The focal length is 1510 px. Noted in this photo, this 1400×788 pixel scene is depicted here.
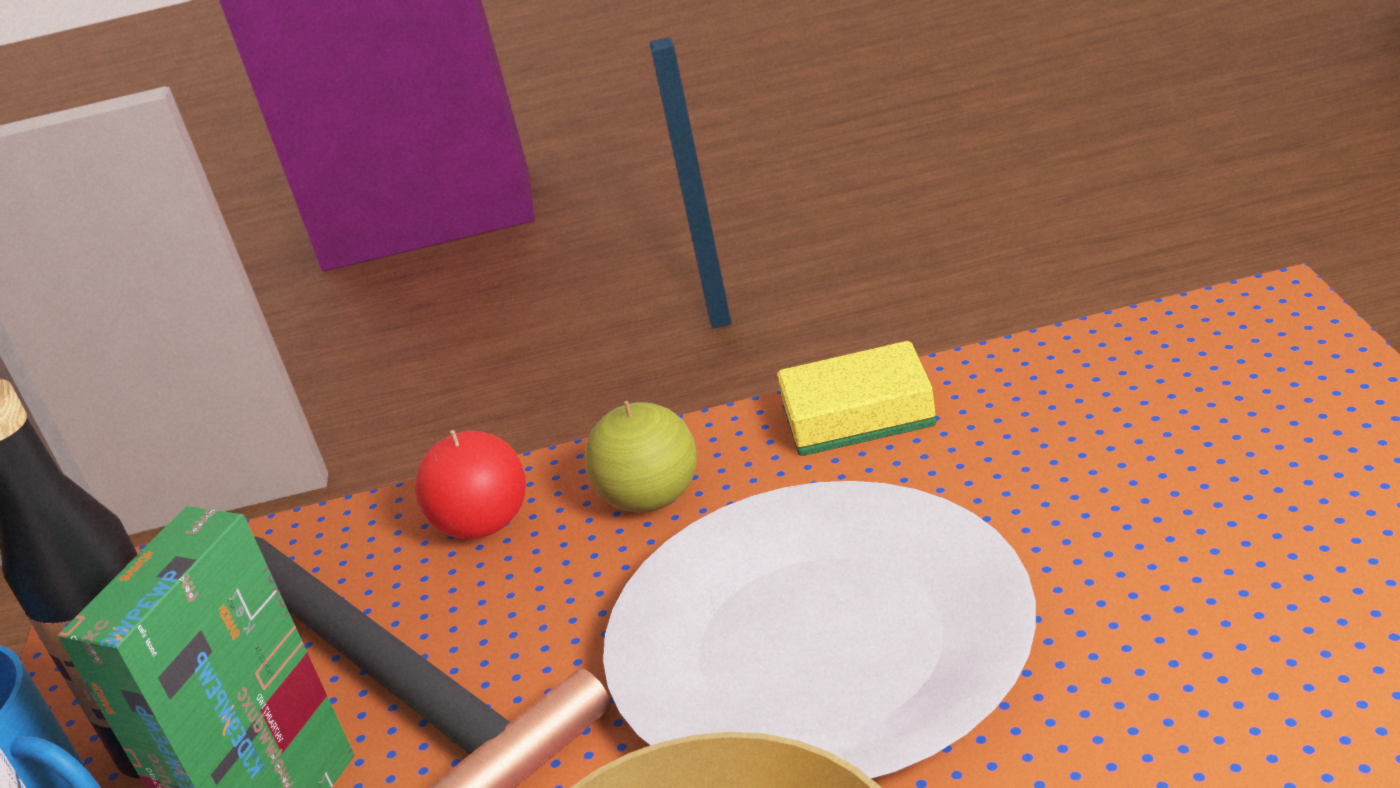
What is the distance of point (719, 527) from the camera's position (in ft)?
2.833

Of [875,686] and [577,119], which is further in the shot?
[577,119]

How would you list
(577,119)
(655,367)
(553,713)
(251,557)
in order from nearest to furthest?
1. (251,557)
2. (553,713)
3. (655,367)
4. (577,119)

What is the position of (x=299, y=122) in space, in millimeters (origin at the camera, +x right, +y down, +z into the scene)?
(-799, -541, 3011)

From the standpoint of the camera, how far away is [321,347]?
2.934 metres

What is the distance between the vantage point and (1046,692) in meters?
0.741

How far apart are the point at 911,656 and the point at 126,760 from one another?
0.418m

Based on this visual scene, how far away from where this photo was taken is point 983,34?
11.716 ft

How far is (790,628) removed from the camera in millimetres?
805

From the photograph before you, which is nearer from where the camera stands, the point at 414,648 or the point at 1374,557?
the point at 1374,557

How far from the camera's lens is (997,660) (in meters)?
0.742

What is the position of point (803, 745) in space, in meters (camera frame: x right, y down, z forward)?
(0.042, 0.144, 0.617)

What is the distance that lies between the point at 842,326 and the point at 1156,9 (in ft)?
4.622

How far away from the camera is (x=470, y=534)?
0.905m

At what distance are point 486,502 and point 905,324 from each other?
1.799 metres

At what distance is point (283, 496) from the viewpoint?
2531 mm

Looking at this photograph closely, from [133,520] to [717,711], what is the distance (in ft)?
6.533

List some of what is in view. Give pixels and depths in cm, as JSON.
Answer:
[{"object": "plate", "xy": [824, 624], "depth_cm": 80.3}, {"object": "box", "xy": [206, 665], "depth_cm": 68.7}]
